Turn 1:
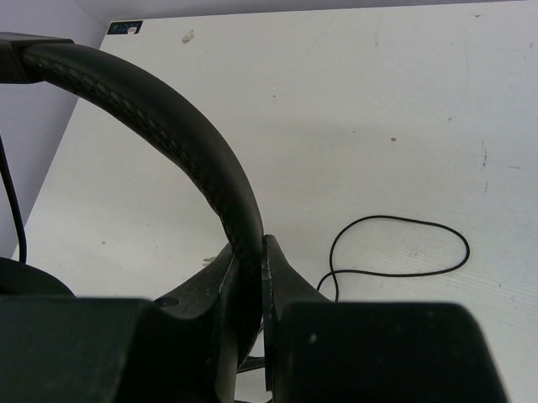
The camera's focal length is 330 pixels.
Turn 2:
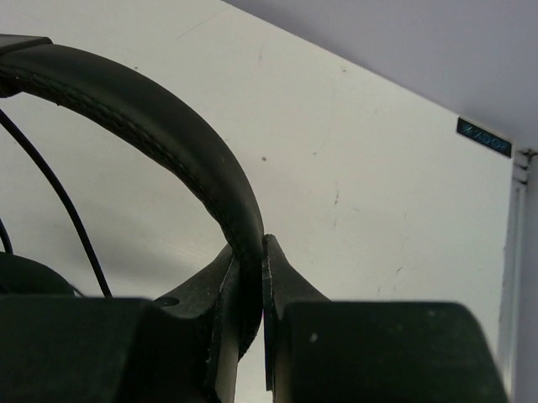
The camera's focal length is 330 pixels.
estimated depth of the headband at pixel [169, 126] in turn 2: 3.5 in.
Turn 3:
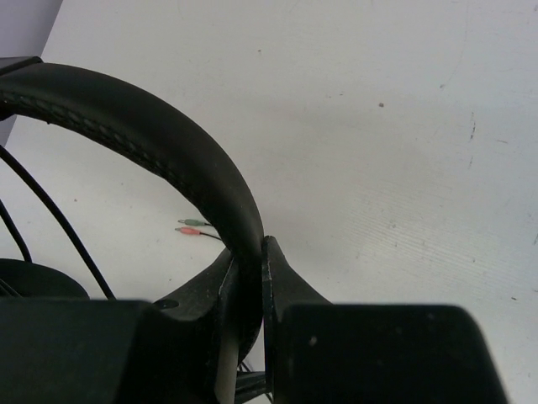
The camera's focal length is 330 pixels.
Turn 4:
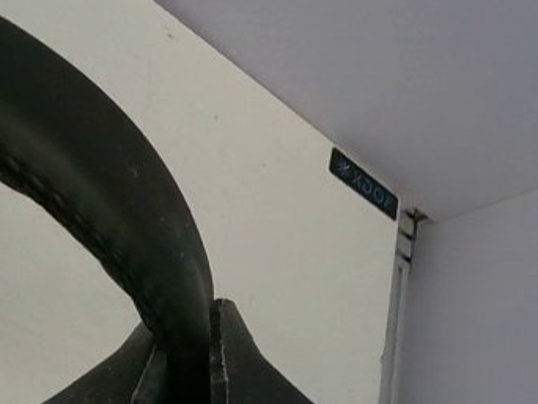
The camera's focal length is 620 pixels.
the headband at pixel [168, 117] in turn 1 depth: 3.6 in.
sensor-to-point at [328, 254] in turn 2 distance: 16.7 in.
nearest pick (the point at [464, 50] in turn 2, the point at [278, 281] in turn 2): The point at [278, 281] in turn 2.
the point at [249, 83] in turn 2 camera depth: 18.4 in.
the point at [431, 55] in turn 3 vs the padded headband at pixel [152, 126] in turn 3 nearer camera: The padded headband at pixel [152, 126] in turn 3.
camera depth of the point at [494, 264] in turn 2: 18.9 in.
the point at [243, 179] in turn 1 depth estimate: 4.3 in.
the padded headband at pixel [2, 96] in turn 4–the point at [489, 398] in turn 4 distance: 23.1 in.
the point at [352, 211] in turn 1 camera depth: 17.6 in.
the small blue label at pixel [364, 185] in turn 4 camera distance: 26.5 in.
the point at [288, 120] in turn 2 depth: 18.3 in.
